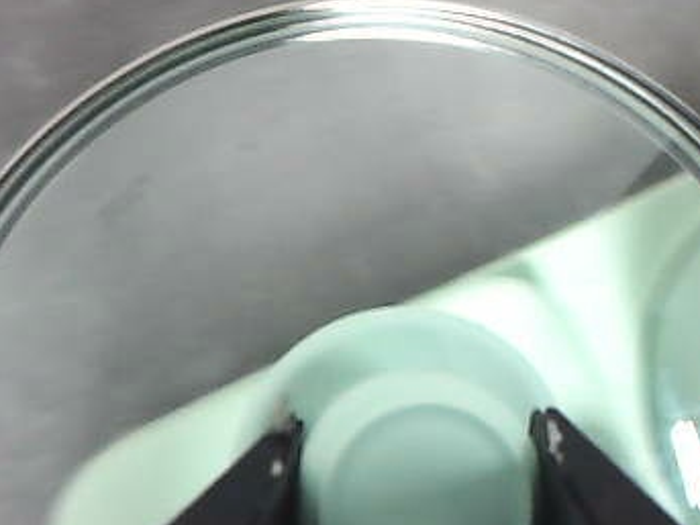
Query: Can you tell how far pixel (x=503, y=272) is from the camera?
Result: 0.320 metres.
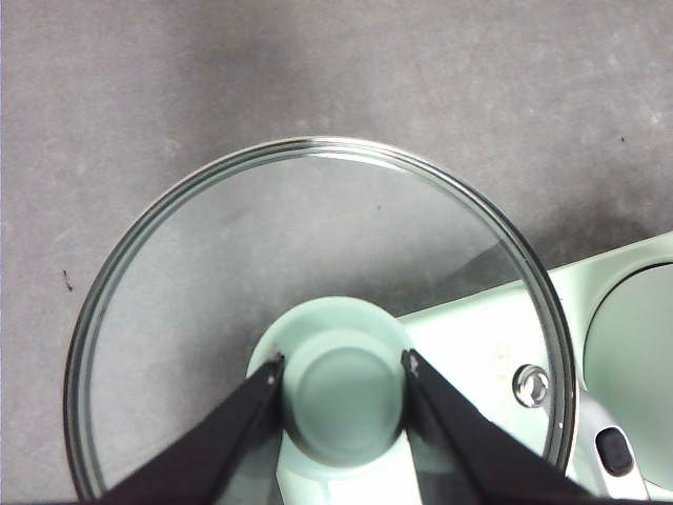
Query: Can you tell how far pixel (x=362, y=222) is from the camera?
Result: 0.376 metres.
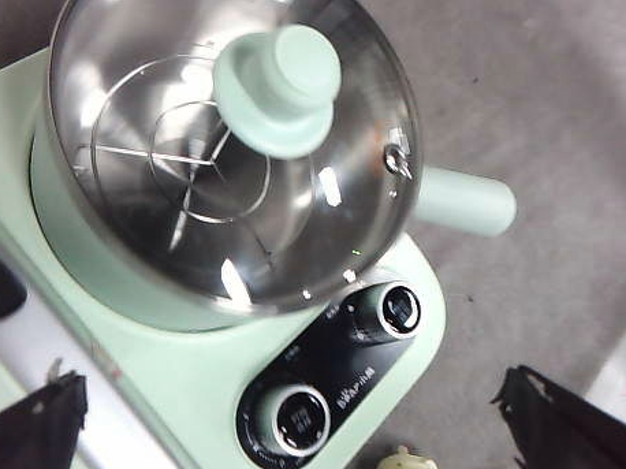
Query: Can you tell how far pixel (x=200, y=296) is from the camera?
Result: 0.220 metres.
